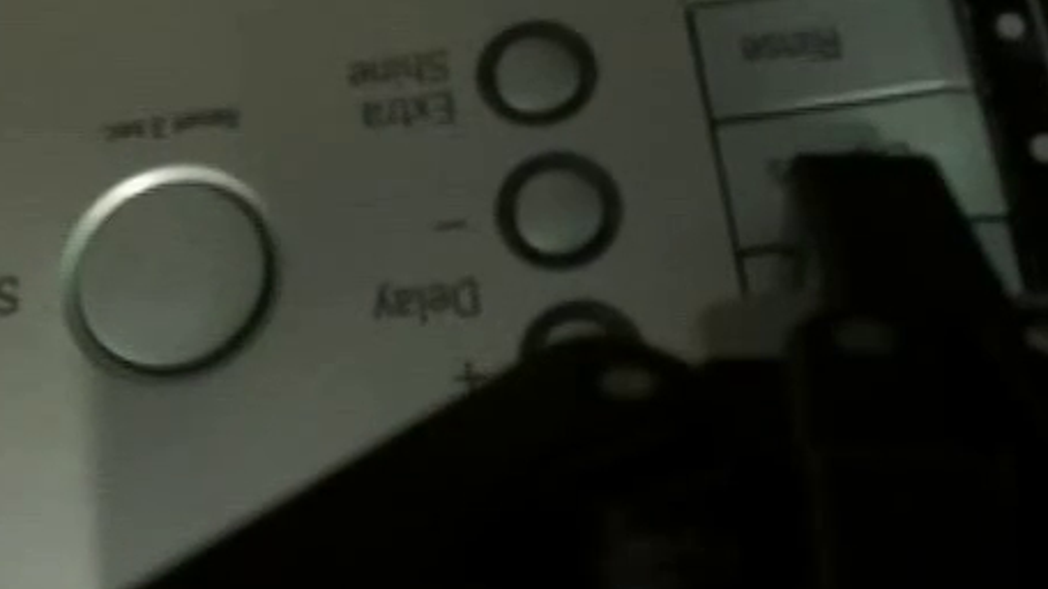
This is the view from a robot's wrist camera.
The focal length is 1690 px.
(1) State whether the round Start button located at [171, 272] lies to the right or left of the Rinse button located at [828, 44] as seen in the image.
Solution: Left.
(2) In image coordinates, must the Rinse button located at [828, 44] move up or down to reach the round Start button located at [171, 272]?
Solution: Down.
(3) Does the round Start button located at [171, 272] stay within the width that fits between gripper fingers opened to 0.009 metres?
Solution: No.
